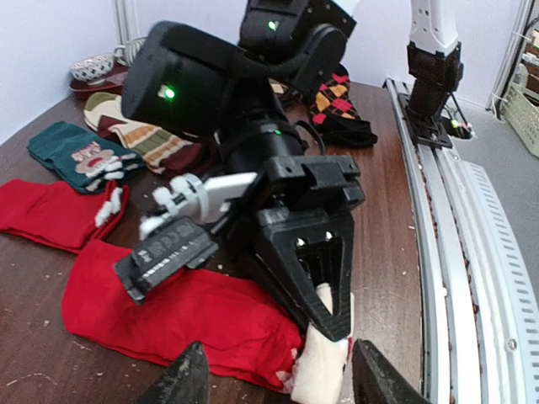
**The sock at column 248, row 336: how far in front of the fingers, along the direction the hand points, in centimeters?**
5.0

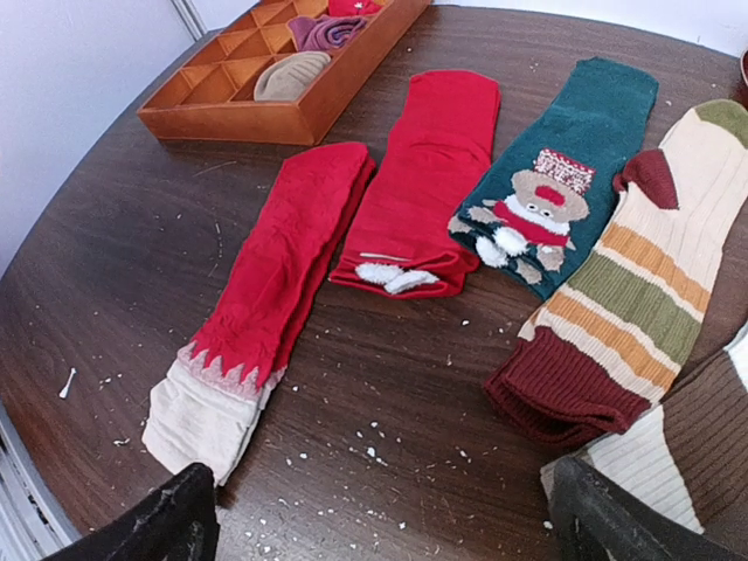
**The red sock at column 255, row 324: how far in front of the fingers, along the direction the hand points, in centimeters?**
14.7

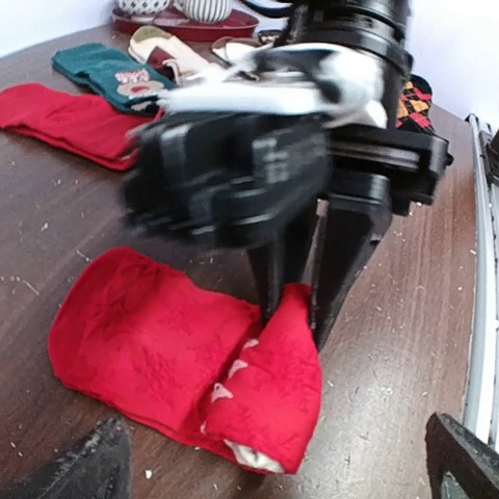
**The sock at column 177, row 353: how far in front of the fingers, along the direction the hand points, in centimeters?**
6.0

